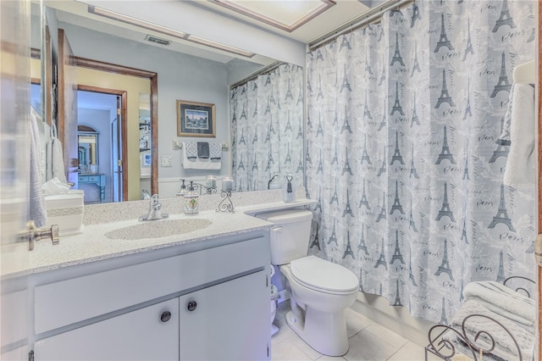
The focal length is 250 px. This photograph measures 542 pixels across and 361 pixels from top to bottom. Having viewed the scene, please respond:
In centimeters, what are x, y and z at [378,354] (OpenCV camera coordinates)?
(66, 107, 153)

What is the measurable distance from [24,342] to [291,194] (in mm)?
1668

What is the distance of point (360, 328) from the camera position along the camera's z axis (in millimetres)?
1774

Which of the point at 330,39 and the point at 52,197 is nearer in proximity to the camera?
the point at 52,197

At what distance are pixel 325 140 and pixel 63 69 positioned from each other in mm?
1713

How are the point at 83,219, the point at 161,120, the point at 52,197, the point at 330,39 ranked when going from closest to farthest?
the point at 52,197 → the point at 83,219 → the point at 161,120 → the point at 330,39

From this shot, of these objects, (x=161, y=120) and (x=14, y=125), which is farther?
(x=161, y=120)

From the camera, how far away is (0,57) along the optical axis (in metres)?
0.34

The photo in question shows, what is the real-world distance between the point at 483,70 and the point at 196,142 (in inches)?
65.5

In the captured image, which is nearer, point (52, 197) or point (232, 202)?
point (52, 197)

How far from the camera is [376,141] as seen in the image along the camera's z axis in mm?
1726

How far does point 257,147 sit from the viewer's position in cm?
200

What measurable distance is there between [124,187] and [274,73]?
141cm

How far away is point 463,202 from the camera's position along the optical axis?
4.40ft

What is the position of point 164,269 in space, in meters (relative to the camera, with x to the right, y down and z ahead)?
(-0.42, 0.36, 0.99)

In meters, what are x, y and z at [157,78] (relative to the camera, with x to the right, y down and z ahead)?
(-0.71, -0.64, 1.57)

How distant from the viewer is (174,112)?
1.62m

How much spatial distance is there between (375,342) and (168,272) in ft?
4.72

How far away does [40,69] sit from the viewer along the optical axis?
1086 mm

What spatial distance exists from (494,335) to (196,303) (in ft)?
3.41

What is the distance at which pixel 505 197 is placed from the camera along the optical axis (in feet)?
4.01

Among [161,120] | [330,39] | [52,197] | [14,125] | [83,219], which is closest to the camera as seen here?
[14,125]

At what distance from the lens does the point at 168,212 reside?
5.07ft
